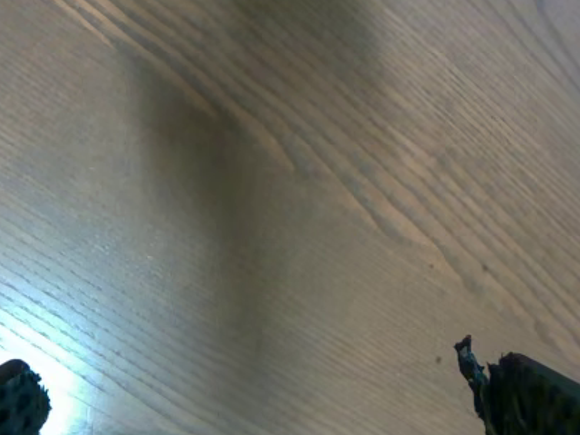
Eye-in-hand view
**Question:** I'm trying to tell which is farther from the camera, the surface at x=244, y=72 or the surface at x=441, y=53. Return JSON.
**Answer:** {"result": "surface at x=441, y=53"}

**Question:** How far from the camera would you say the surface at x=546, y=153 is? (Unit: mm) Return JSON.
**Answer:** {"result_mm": 394}

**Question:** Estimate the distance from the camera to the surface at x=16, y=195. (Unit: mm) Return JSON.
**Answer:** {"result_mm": 259}

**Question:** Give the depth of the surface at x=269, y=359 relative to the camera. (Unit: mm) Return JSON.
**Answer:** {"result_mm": 312}

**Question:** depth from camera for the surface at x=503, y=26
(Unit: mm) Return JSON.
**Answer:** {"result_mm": 378}

